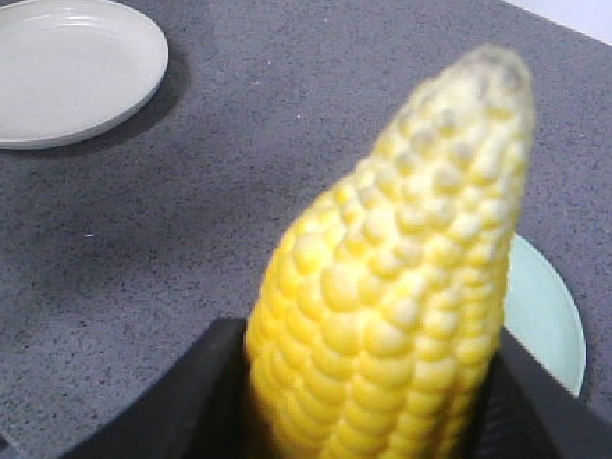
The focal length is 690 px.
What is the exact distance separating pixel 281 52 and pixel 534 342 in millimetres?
359

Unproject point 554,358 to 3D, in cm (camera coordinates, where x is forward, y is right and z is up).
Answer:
(41.1, 14.9, -7.8)

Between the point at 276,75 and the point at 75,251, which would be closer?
the point at 75,251

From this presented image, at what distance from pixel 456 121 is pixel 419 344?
0.102 feet

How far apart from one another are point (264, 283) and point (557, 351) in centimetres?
34.6

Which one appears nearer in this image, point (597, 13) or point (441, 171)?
point (441, 171)

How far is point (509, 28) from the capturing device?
25.97 inches

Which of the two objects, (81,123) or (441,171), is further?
(81,123)

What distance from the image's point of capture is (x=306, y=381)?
0.325 ft

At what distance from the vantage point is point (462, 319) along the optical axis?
3.75 inches

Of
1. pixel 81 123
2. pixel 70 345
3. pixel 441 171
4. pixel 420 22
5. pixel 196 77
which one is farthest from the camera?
pixel 420 22

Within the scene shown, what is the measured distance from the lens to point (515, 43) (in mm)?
645

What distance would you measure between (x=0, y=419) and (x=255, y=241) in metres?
0.19

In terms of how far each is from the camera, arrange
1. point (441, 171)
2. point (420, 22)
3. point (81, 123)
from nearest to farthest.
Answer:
point (441, 171) < point (81, 123) < point (420, 22)

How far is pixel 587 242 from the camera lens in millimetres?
487

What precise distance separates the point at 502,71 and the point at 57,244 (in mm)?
457

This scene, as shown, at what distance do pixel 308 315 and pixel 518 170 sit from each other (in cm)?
3.5

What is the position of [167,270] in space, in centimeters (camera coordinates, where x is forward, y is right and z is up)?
(47.9, -9.3, -2.7)

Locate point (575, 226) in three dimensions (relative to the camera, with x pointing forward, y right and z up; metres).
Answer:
(0.496, 0.198, 0.002)

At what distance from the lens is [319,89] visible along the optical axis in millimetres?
604

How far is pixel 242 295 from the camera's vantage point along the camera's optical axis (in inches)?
18.26

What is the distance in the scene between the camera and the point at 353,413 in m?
0.10

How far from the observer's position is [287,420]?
0.336 feet
